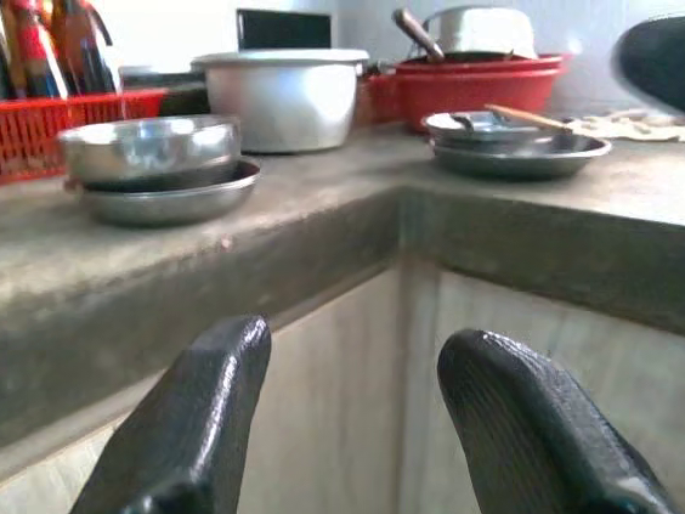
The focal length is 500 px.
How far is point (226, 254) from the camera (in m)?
0.354
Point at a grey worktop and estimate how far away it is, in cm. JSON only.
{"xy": [295, 213], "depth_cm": 40.7}
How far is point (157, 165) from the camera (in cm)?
36.8
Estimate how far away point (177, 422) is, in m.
0.064
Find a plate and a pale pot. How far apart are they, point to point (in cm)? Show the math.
Plate: pixel (173, 207), depth ≈ 37.6 cm
Pale pot: pixel (282, 97), depth ≈ 62.1 cm
Offset in the image plane ≈ 19.0 cm
Depth offset = 62.1 - 37.6 = 24.5 cm
Total distance = √(offset in the image plane² + depth offset²) = √(19.0² + 24.5²) = 31.0 cm
